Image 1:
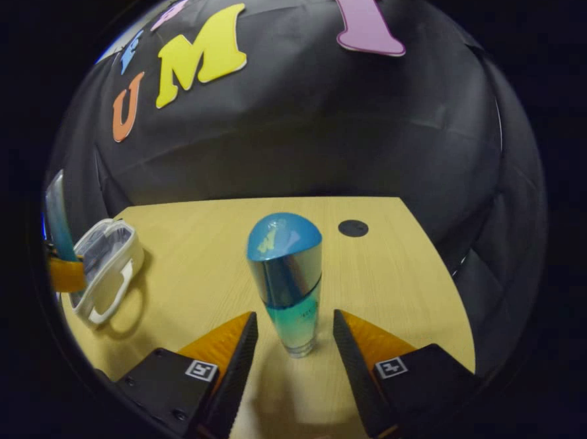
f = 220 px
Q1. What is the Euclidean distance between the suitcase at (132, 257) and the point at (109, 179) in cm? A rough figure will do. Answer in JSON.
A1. {"value_cm": 63}

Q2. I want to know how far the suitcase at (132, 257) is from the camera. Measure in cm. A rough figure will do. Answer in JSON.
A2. {"value_cm": 29}

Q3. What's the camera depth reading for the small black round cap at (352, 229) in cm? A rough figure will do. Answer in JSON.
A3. {"value_cm": 39}

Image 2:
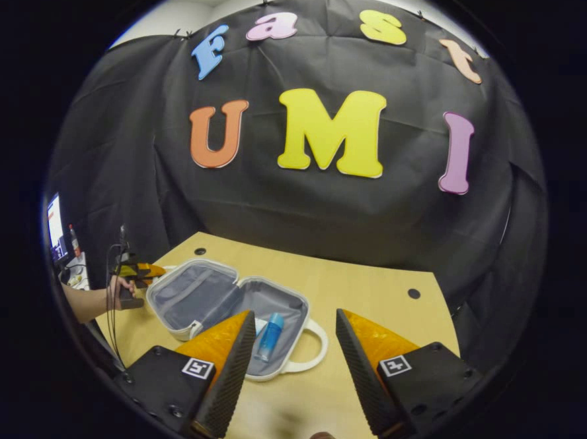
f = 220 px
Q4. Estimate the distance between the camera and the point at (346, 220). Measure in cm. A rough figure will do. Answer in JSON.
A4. {"value_cm": 76}

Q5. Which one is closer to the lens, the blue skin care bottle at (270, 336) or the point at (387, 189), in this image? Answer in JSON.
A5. {"value": "blue skin care bottle at (270, 336)"}

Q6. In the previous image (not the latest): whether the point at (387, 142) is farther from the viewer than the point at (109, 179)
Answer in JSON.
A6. {"value": false}

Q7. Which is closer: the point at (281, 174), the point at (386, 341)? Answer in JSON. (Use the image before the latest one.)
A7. {"value": "point at (386, 341)"}

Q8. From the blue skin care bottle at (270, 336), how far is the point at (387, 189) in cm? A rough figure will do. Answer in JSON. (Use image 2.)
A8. {"value_cm": 61}

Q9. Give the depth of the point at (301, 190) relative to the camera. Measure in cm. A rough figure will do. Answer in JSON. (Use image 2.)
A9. {"value_cm": 77}

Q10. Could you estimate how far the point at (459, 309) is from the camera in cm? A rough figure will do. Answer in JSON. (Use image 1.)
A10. {"value_cm": 19}

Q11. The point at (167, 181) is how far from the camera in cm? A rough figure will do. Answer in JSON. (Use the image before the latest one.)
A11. {"value_cm": 63}

